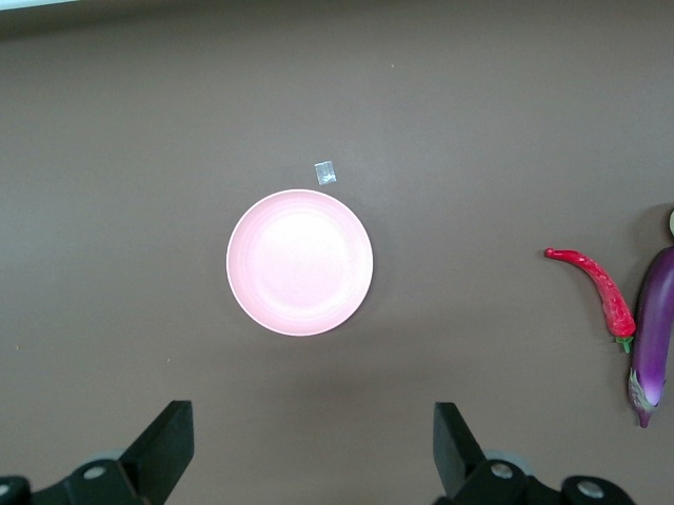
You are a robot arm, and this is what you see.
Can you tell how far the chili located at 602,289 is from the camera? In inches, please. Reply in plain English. The camera is 21 inches from the chili located at 602,289.
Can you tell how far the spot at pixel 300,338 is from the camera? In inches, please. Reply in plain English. 22 inches.
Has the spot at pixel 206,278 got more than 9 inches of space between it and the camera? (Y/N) Y
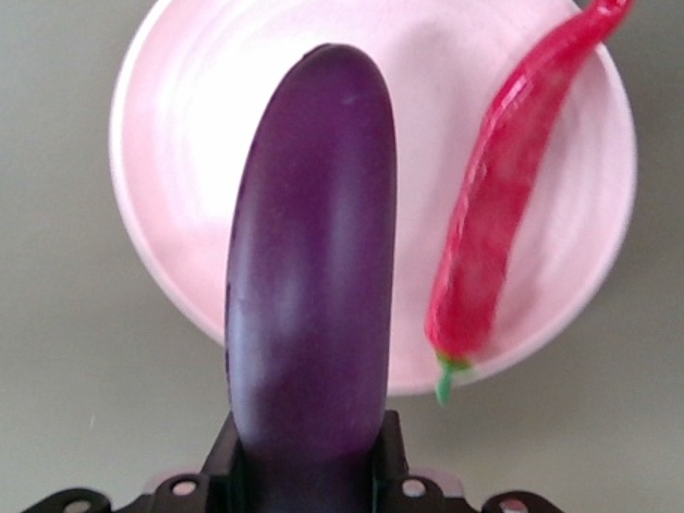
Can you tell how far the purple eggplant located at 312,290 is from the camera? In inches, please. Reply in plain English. The camera is 5 inches from the purple eggplant located at 312,290.
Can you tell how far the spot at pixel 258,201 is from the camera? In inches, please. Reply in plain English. 5 inches.
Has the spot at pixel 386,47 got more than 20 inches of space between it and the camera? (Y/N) N
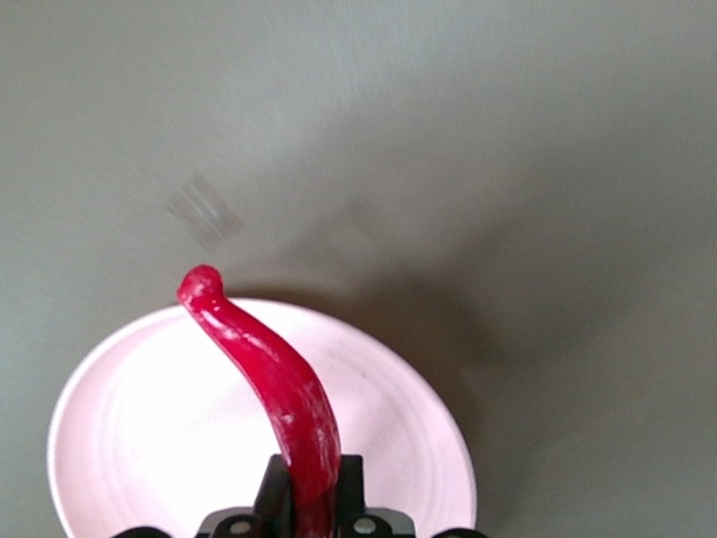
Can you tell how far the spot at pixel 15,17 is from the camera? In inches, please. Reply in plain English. The camera is 8 inches from the spot at pixel 15,17.
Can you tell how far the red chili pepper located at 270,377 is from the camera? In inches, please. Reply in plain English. 6 inches.
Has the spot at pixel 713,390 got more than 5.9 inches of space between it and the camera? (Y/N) Y
